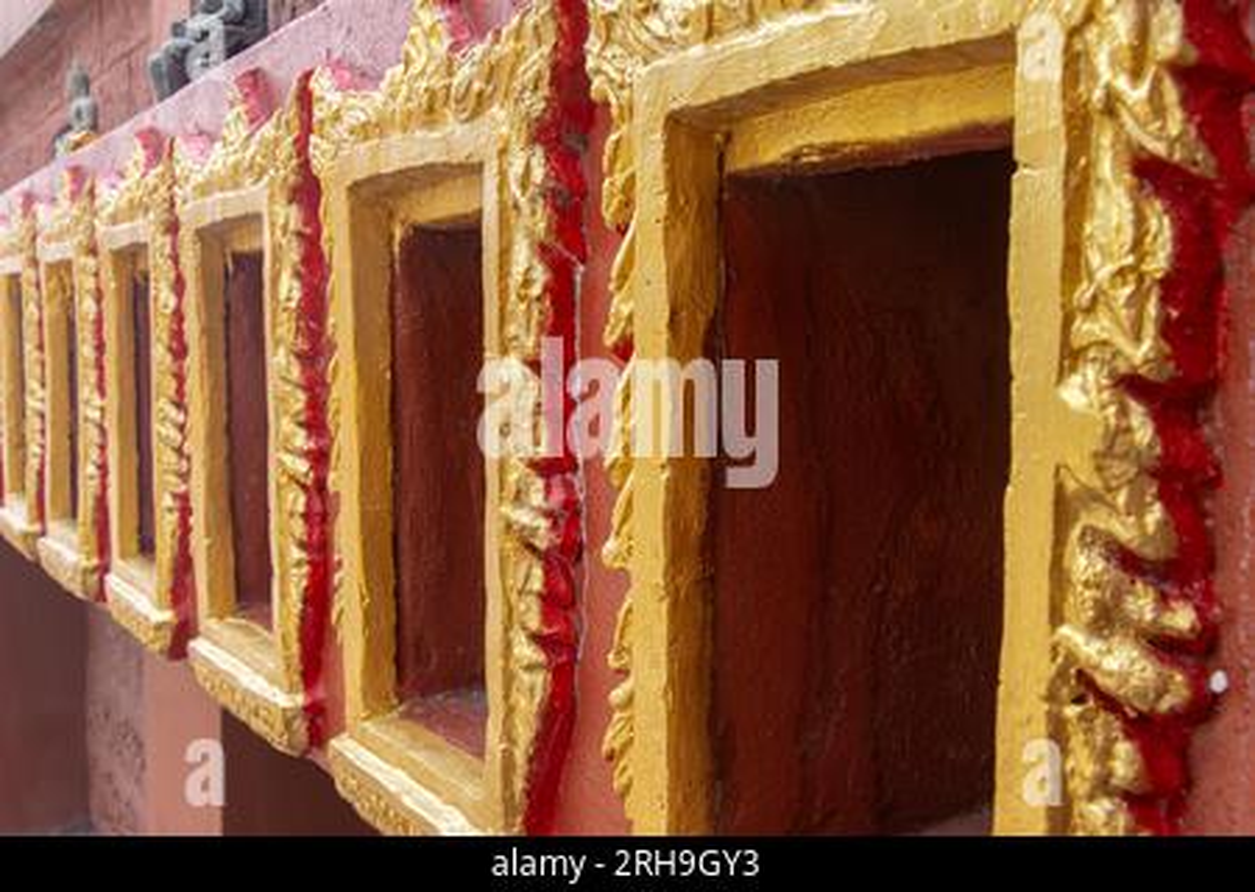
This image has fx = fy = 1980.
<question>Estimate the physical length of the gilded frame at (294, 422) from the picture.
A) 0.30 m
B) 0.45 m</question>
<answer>B) 0.45 m</answer>
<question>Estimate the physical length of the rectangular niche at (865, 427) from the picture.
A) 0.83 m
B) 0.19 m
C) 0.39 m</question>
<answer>C) 0.39 m</answer>
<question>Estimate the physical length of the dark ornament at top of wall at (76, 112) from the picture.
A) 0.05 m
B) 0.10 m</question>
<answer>B) 0.10 m</answer>
